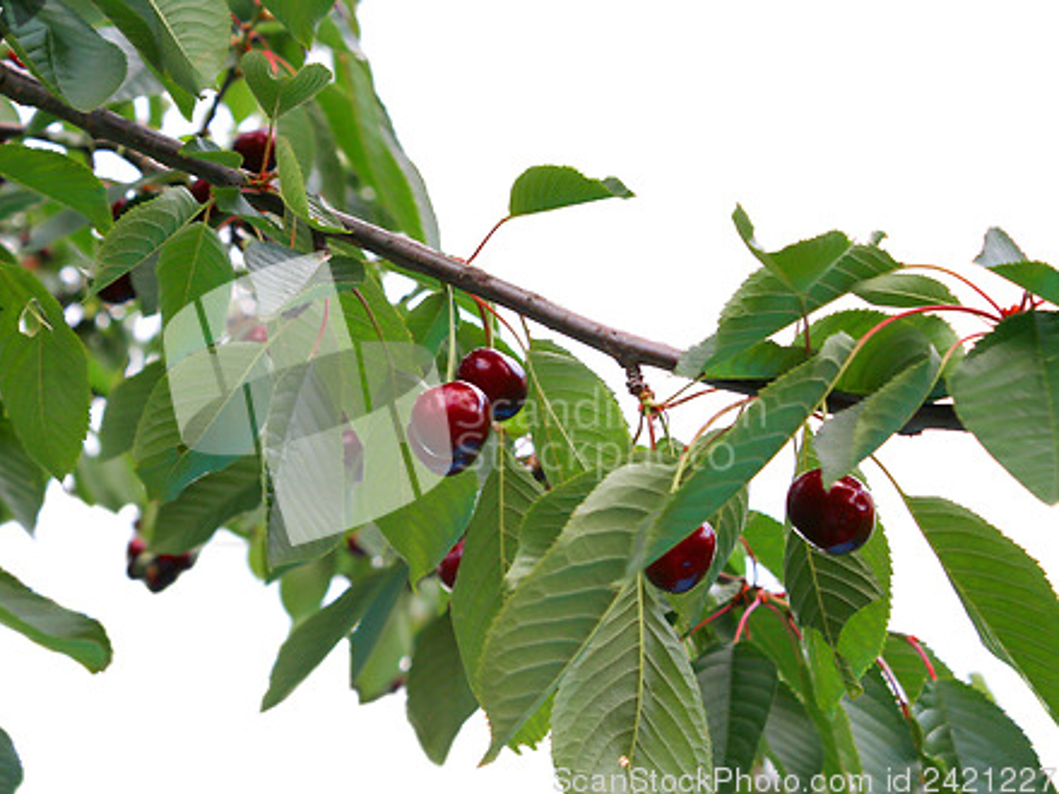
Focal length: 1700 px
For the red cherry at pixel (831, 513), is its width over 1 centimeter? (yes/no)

Yes

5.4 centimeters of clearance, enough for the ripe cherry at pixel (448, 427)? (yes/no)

Yes

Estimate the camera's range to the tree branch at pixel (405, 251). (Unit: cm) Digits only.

48.1

